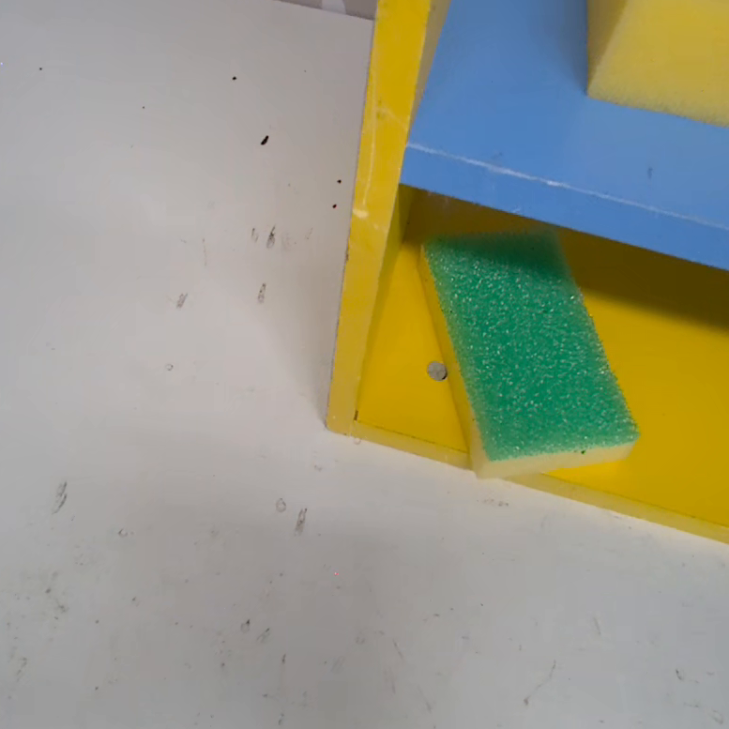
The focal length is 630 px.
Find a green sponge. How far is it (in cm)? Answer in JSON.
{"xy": [537, 393], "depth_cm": 26.8}
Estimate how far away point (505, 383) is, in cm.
26.9
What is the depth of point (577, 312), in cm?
29.1
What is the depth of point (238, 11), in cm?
44.4
